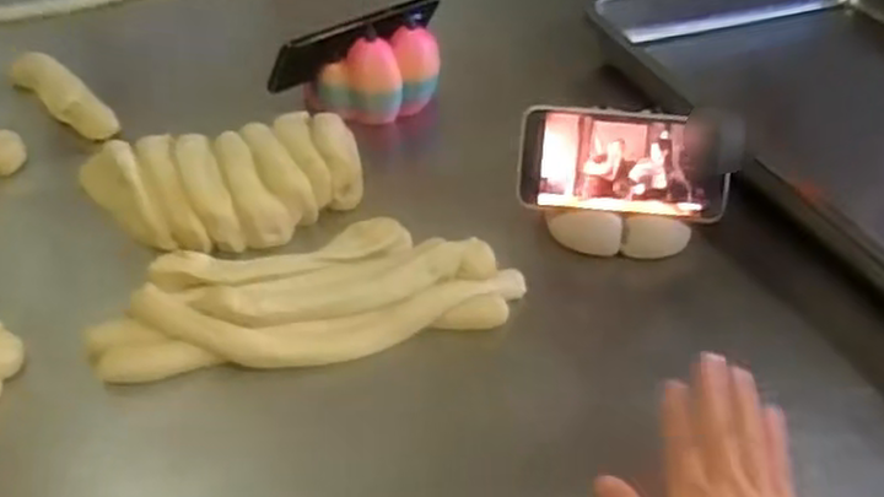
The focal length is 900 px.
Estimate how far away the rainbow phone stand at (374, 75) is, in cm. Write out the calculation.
Opposite edges: (307, 102), (440, 61)
Physical size: about 11.8 cm
Apparent size = sqrt((440 - 307)^2 + (102 - 61)^2) = 139 px
Depth = focal length * physical size / apparent size = 900 * 11.8 / 139 = 76.4 cm
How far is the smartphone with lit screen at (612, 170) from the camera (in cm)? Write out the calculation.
Opposite edges: (518, 155), (730, 173)
Physical size: about 15.8 cm
Apparent size = sqrt((730 - 518)^2 + (173 - 155)^2) = 213 px
Depth = focal length * physical size / apparent size = 900 * 15.8 / 213 = 66.8 cm
